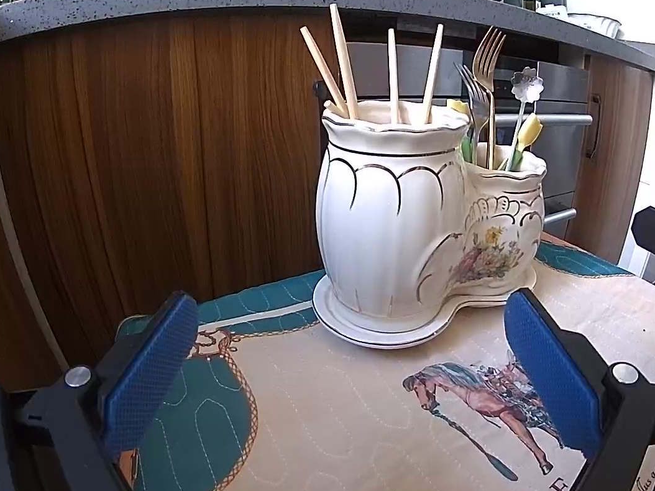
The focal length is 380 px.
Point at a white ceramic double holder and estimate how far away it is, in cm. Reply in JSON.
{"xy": [422, 235], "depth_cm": 19.7}
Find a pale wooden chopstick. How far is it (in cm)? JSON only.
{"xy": [322, 69], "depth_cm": 22.7}
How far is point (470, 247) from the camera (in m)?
0.228
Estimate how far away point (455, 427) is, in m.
0.177
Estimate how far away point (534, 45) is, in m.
0.687
